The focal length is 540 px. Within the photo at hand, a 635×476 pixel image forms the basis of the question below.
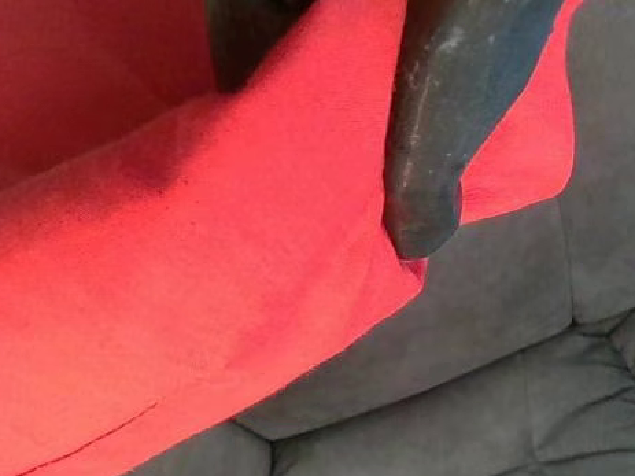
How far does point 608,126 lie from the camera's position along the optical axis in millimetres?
459

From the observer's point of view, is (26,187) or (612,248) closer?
(26,187)

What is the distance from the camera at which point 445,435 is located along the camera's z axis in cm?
69.7

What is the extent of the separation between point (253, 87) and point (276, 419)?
725 mm

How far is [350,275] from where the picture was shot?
7.3 cm

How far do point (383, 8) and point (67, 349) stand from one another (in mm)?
53

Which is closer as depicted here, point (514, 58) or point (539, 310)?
point (514, 58)

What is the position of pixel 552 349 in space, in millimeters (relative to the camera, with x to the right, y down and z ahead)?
(300, 143, 700)

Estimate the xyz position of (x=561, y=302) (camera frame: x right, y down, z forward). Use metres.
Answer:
(0.288, 0.076, 0.647)

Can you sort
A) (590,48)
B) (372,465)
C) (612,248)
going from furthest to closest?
(372,465), (612,248), (590,48)

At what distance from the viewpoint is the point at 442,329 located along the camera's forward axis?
61.2cm

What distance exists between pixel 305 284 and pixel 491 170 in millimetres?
47

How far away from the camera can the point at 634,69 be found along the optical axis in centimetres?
42.5

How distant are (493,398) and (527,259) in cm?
22.4

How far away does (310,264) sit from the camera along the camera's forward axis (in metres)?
0.066

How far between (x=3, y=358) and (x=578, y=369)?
73.5 cm

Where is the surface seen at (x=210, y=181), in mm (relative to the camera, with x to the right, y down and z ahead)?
(-11, -6, 57)

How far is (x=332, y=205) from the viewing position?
0.207 feet

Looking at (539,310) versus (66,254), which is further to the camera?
(539,310)

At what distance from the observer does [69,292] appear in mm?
61

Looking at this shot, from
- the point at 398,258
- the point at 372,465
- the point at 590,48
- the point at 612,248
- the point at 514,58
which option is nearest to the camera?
the point at 514,58

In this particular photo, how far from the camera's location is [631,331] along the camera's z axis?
68.4cm
